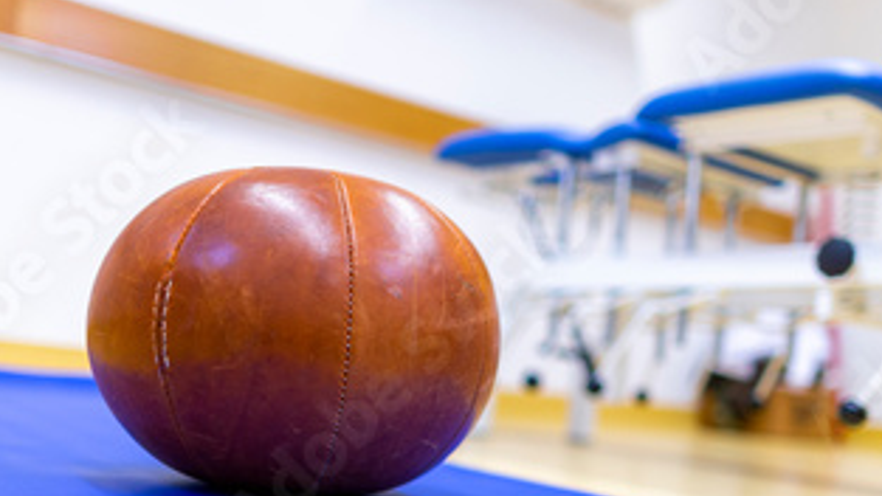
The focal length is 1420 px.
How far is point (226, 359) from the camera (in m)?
0.984
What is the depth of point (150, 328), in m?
1.004
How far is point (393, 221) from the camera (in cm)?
103.9
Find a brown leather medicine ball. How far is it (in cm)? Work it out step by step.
Location: (294, 333)
Opposite edges: (88, 317), (497, 350)
Size in the image = √((497 - 88)² + (350 - 317)²) = 410 px
Actual size ≈ 29.2 cm
Depth = focal length × actual size / size in the image = 1420 × 29.2 / 410 = 101.1 cm
